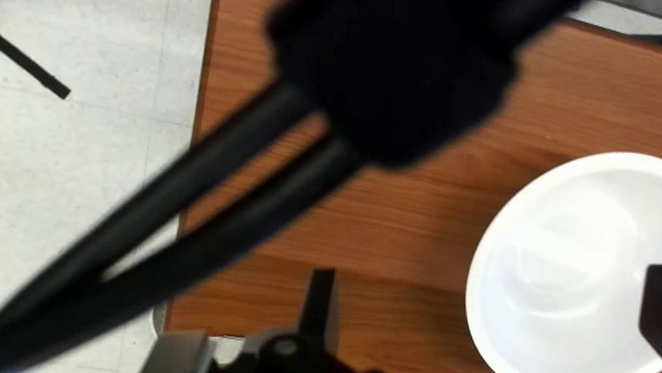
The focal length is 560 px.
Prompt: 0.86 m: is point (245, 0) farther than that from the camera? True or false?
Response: False

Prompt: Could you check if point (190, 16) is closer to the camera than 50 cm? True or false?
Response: False

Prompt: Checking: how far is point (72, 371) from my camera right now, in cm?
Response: 144.1 cm

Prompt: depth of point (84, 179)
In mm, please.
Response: 1317 mm

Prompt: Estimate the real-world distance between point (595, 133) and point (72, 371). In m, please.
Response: 1.394 m

